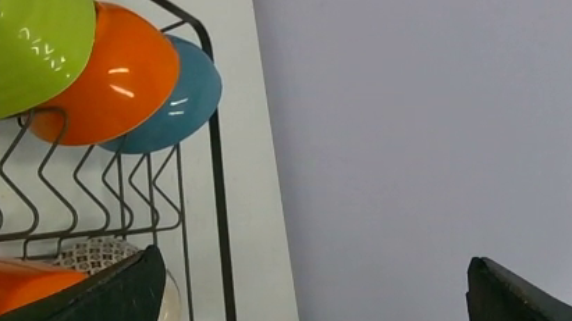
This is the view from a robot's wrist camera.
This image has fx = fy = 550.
the blue bowl @ (194,99) approach depth from fingertips	24.7 cm
tool tip to the green bowl @ (14,22) along axis	17.5 cm
required lateral move for the green bowl @ (14,22)	Left
required lateral move for the orange bowl @ (130,78)	Left
